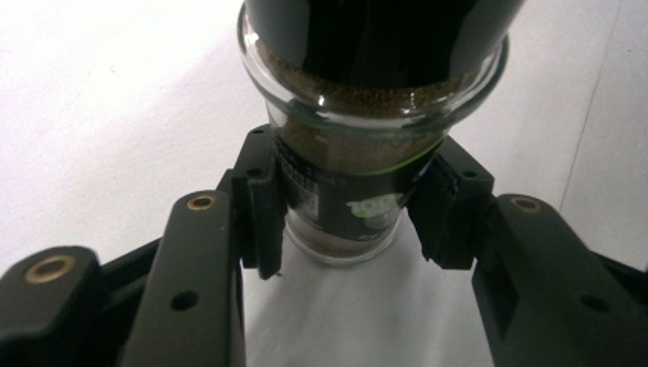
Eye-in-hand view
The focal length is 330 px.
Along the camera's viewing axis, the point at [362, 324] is 4 in out.
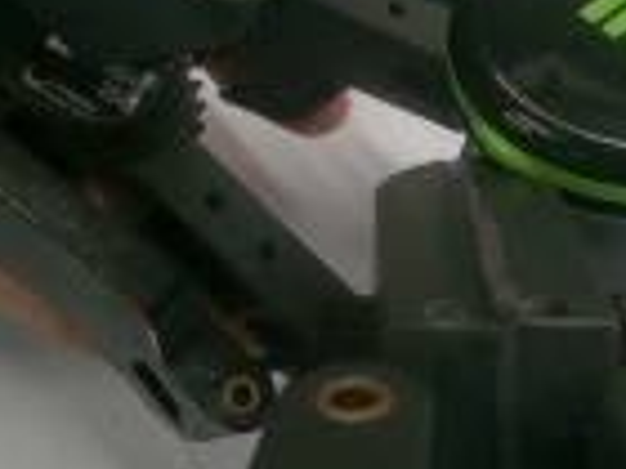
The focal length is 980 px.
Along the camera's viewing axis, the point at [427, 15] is 6 in out.
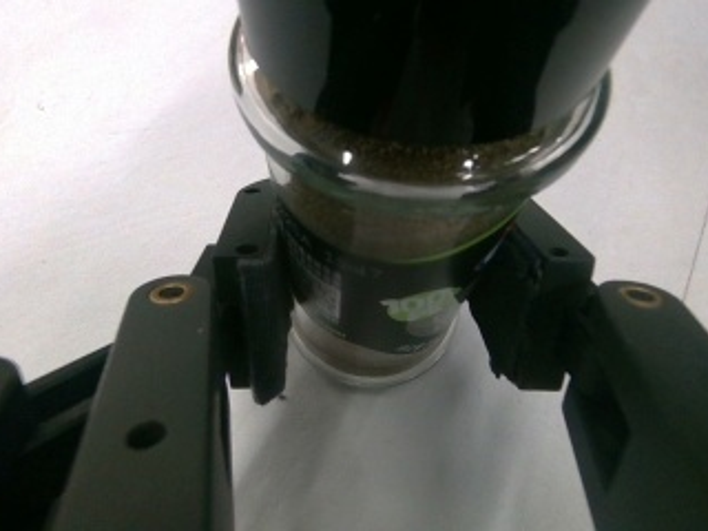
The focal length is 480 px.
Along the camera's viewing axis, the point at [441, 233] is 2 in out.
